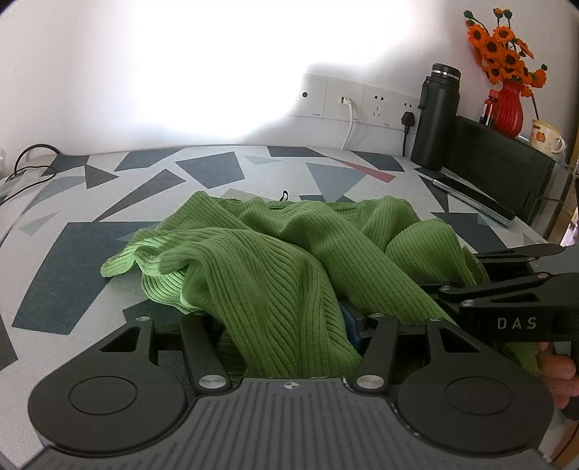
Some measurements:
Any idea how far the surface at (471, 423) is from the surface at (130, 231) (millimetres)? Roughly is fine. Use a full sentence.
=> The vector from the surface at (471, 423) to the surface at (130, 231) has a length of 270 millimetres.
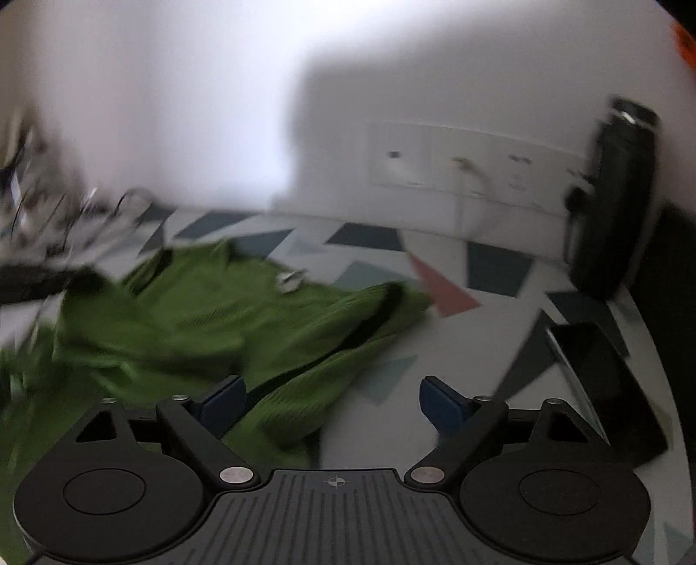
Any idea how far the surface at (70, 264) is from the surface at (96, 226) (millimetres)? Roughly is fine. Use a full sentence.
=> The vector from the surface at (70, 264) to the surface at (96, 226) has a length of 183 millimetres.
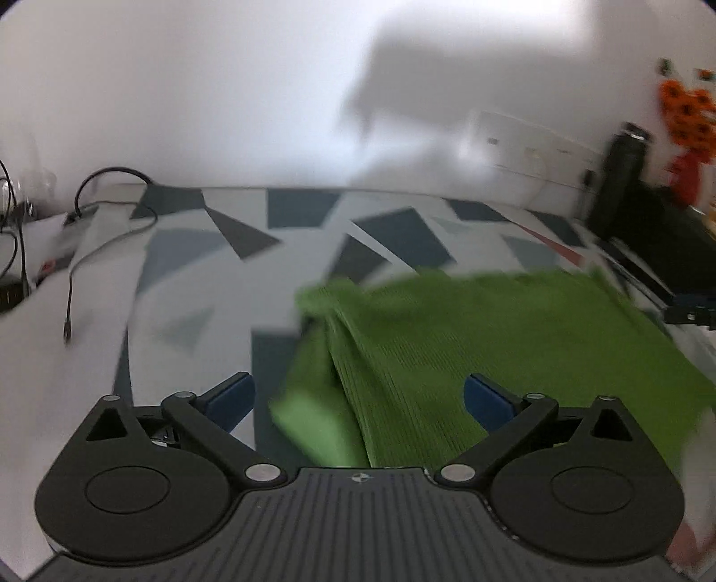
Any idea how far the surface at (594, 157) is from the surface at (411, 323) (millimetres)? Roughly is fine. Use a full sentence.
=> The vector from the surface at (594, 157) to the surface at (411, 323) has a length of 580 millimetres.
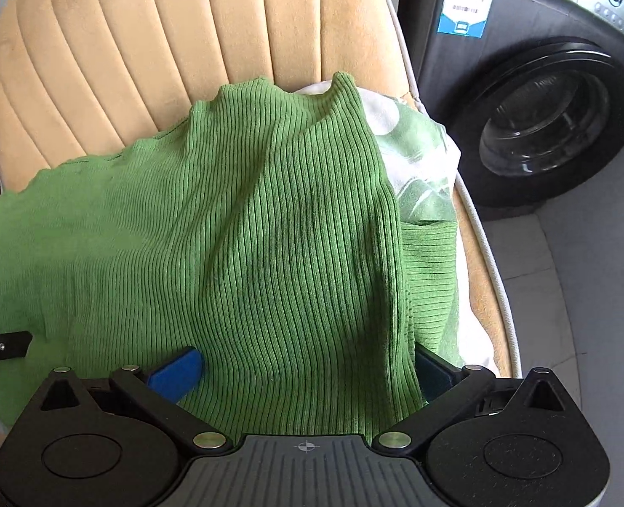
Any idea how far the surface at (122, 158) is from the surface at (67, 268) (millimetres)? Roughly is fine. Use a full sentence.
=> The vector from the surface at (122, 158) to the surface at (67, 268) has a length of 106 millimetres.
